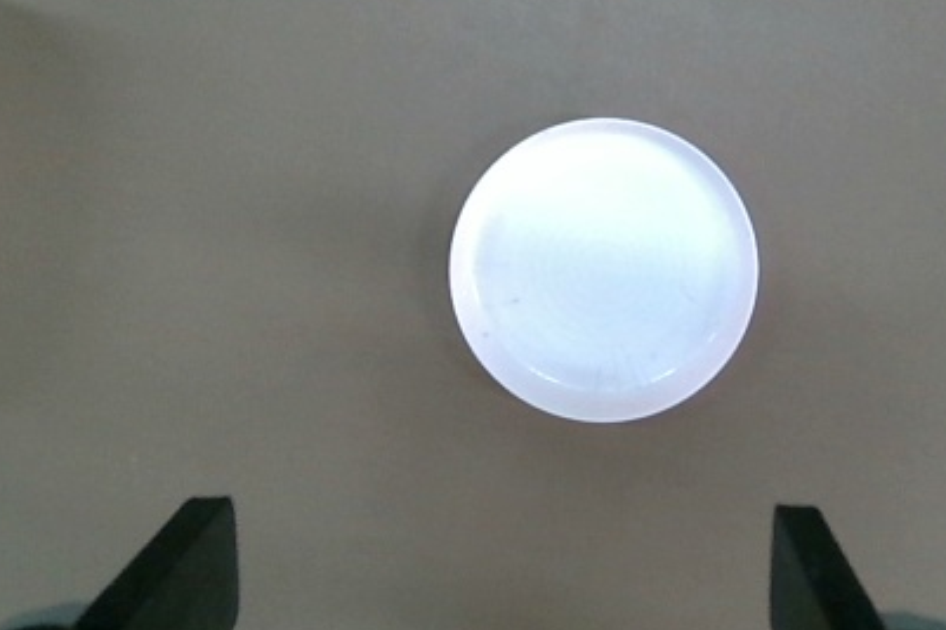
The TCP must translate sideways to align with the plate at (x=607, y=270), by 3.6cm right.
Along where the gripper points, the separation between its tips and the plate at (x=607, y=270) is 39.6cm.
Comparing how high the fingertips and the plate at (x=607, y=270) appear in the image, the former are lower.
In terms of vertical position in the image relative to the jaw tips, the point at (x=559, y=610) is further down.
